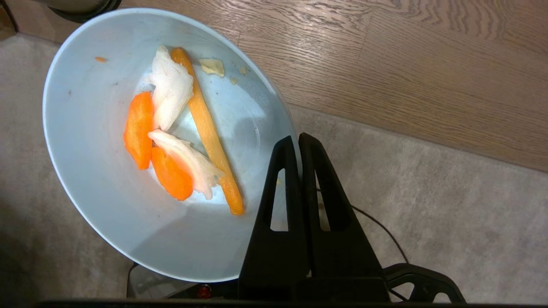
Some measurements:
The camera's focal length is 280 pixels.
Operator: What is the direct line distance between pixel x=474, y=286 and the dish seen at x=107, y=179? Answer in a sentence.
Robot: The distance separating pixel x=474, y=286 and the dish seen at x=107, y=179 is roughly 1.069 meters.
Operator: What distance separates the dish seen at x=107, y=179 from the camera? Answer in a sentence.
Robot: From where the picture was taken, the dish seen at x=107, y=179 is about 0.144 meters away.
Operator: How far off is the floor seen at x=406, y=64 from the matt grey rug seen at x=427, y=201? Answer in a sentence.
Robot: distance from the matt grey rug seen at x=427, y=201 to the floor seen at x=406, y=64 is roughly 0.387 meters
